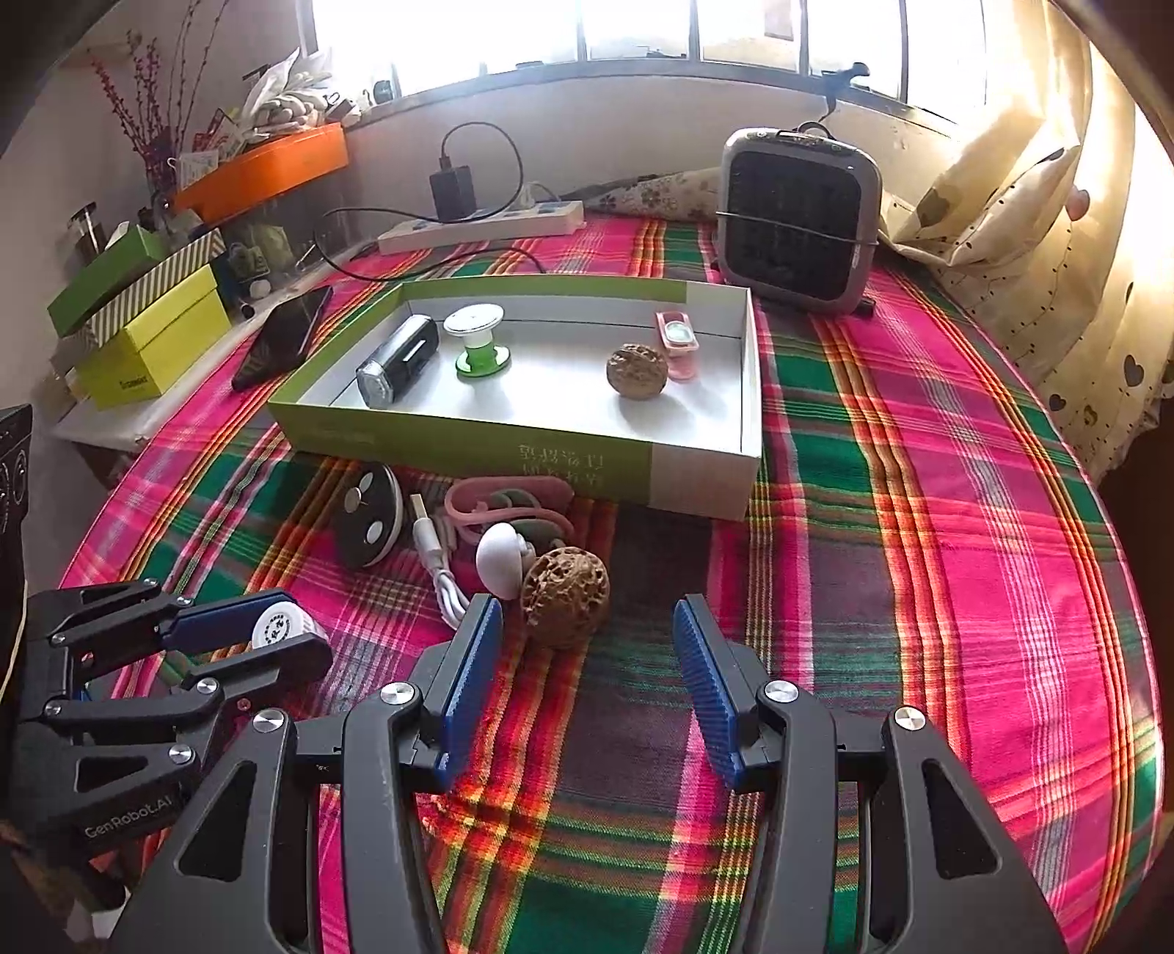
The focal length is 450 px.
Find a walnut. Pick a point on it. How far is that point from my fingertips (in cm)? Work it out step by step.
Where the fingertips would meet: pixel (587, 616), depth: about 12.9 cm
Walnut: pixel (637, 369), depth: about 20.9 cm
Forward = object depth - fingertip depth = 20.9 - 12.9 = 8.0 cm
Right of the fingertips: about 2.5 cm
Down from the fingertips: about -9.5 cm
Total distance = sqrt(forward^2 + right^2 + down^2) = sqrt(8.0^2 + 2.5^2 + (-9.5)^2) = 12.7 cm
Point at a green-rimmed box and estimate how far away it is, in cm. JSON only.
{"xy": [687, 448], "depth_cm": 14.9}
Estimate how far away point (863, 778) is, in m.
0.061
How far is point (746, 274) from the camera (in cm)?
29.0
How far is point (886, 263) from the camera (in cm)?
39.6
